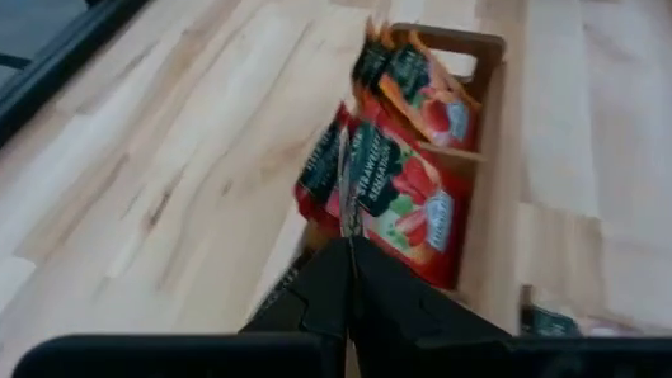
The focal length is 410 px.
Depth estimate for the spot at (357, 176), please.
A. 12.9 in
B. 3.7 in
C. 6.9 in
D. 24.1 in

C.

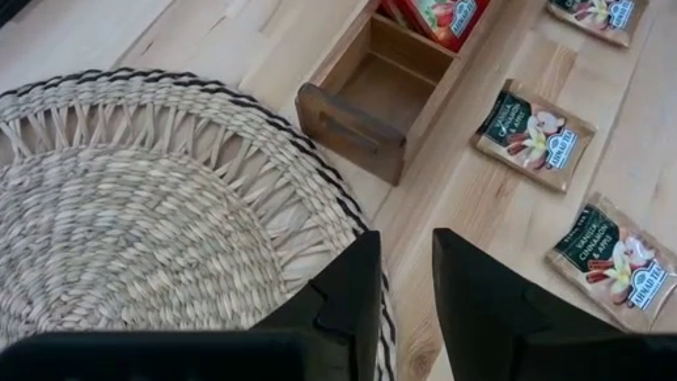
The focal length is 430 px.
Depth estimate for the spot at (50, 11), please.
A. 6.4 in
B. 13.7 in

B.

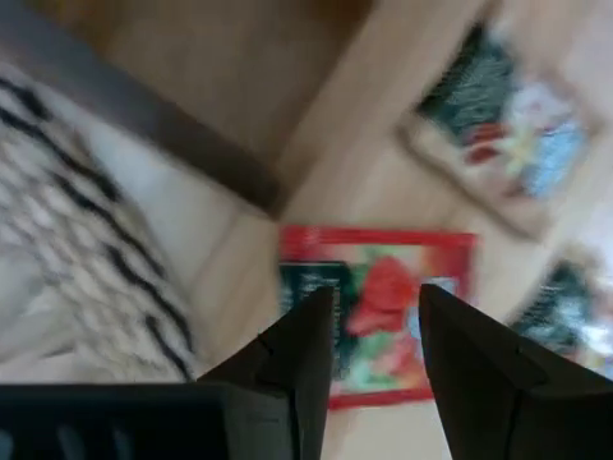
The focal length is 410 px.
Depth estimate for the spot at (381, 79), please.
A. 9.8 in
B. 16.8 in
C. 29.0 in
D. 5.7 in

D.

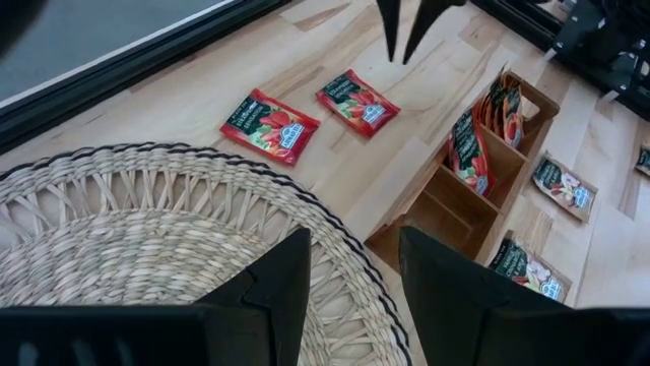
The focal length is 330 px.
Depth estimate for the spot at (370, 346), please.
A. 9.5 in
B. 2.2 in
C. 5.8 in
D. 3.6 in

A.

